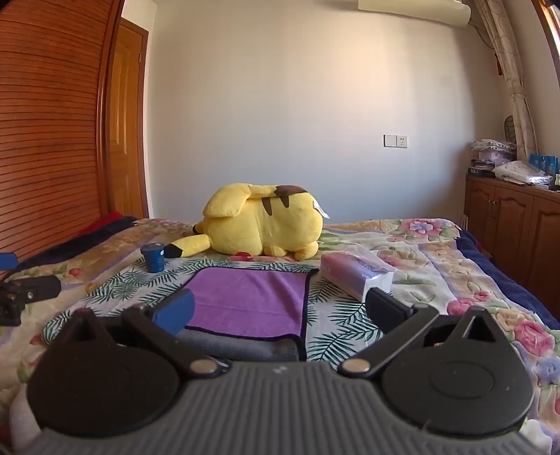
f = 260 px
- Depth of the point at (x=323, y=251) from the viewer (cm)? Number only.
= 81.1
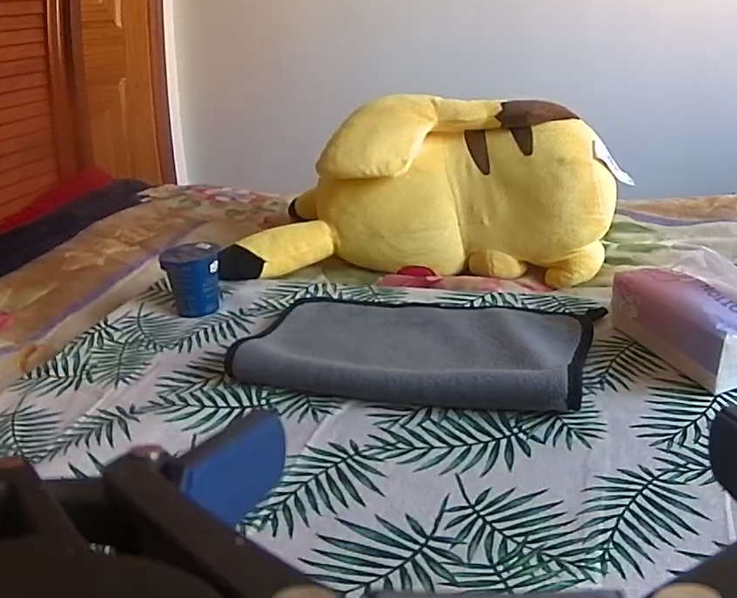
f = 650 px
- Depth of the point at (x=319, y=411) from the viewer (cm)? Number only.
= 49.0
